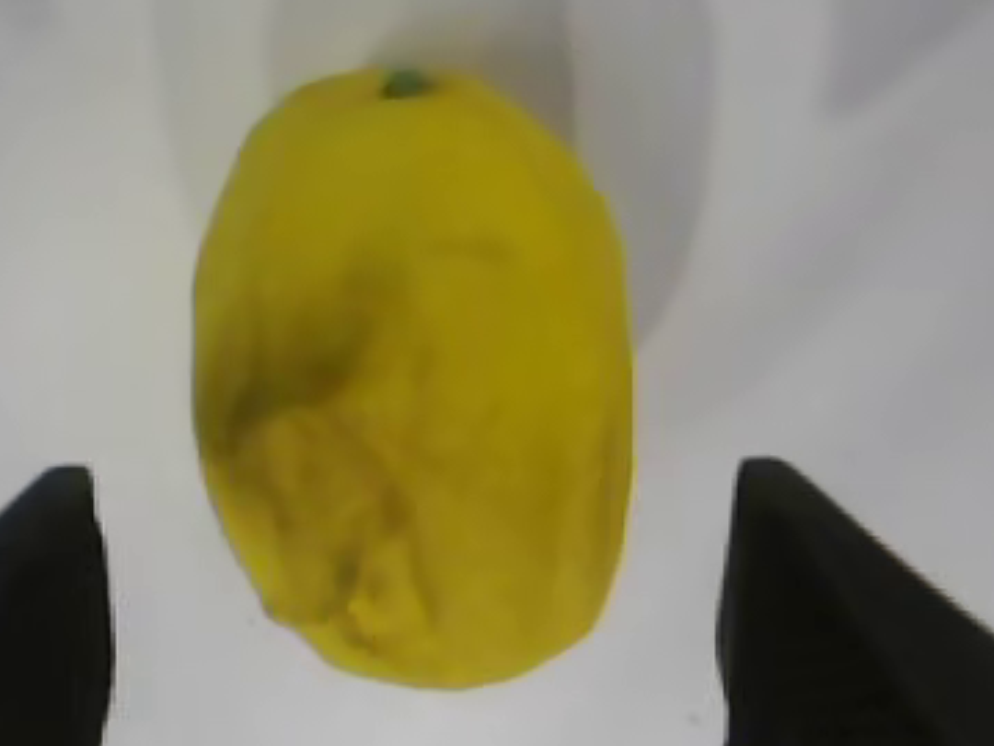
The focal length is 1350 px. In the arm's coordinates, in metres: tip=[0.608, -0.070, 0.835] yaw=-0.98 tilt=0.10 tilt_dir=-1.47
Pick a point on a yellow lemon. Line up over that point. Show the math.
Yellow lemon: pixel (412, 343)
Where the gripper would land: (400, 504)
Error right in the image: about 0.002 m
Error up in the image: about 0.016 m
Image right, in the arm's axes = (cos(yaw), sin(yaw)) = (cos(-0.98), sin(-0.98)) = (0.557, -0.830)
Image up, in the arm's axes = (-sin(yaw), cos(yaw)) = (0.830, 0.557)
Move = error right * image right + error up * image up = 0.002 * (0.557, -0.830) + 0.016 * (0.830, 0.557) = (0.014, 0.007) m
Goal = tip + move = (0.608, -0.070) + (0.014, 0.007) = (0.622, -0.063) m
Length of the move = sqrt(0.014^2 + 0.007^2) = 0.016 m
Already lined up (within 0.02 m)? 0.016 < 0.02, so yes
